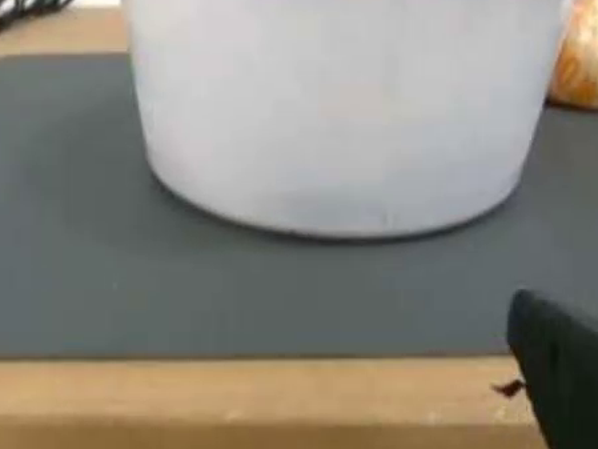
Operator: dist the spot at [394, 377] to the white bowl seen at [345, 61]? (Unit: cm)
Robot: 8.3 cm
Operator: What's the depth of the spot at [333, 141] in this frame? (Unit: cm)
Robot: 24.7 cm
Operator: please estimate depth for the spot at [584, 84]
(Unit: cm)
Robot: 42.8 cm
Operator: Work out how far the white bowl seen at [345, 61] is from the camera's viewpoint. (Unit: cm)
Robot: 23.4 cm
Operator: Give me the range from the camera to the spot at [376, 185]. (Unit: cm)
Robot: 25.7 cm
